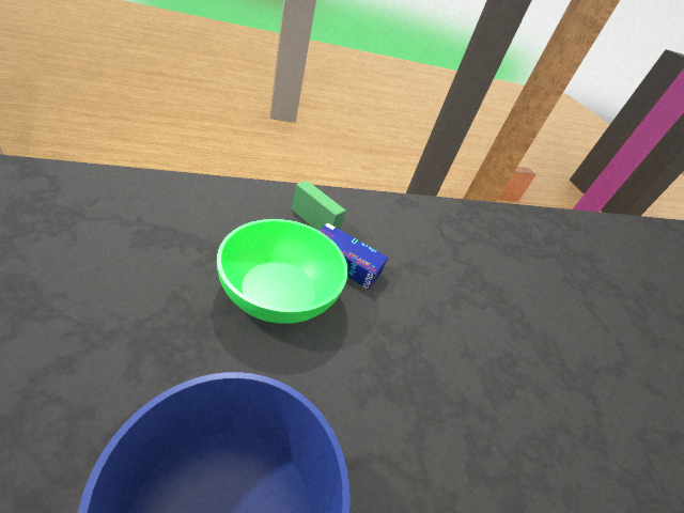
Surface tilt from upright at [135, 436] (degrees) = 1
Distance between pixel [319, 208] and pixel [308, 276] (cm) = 9
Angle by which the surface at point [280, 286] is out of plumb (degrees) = 90
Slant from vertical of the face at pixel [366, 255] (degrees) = 90
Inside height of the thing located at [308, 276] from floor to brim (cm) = 4
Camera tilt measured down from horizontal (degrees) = 41
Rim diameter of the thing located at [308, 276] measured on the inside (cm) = 11
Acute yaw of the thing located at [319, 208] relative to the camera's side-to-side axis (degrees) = 43
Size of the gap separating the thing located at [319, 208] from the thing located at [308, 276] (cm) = 4
